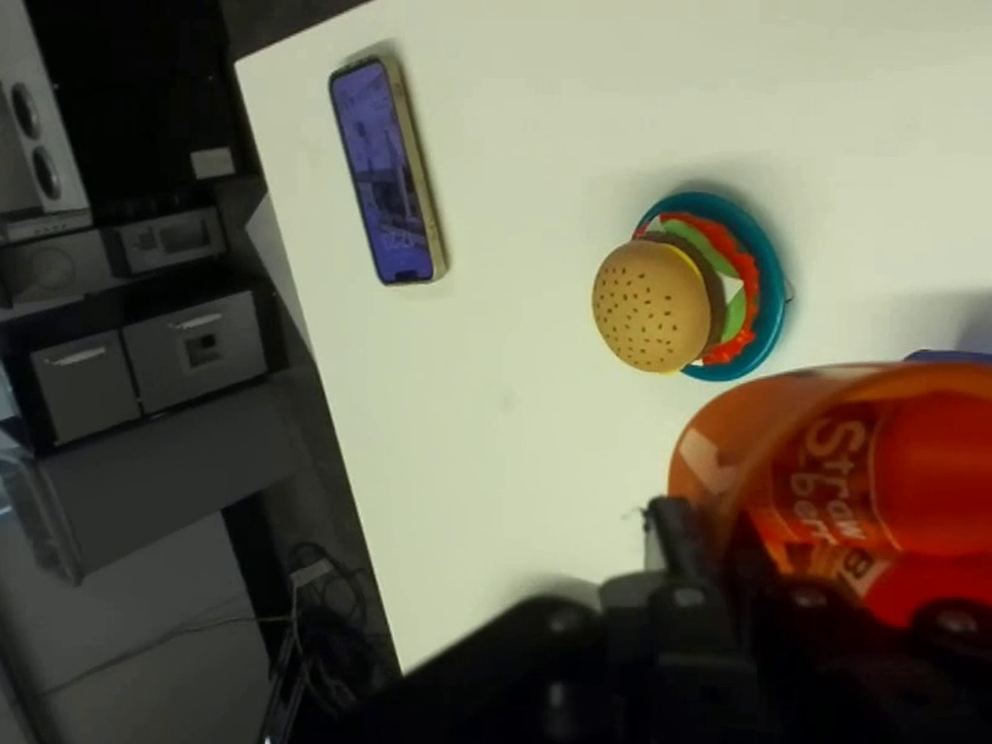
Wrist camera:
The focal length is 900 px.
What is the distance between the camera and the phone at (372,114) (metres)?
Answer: 0.594 m from the camera.
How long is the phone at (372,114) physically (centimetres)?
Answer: Estimated 14.6 cm.
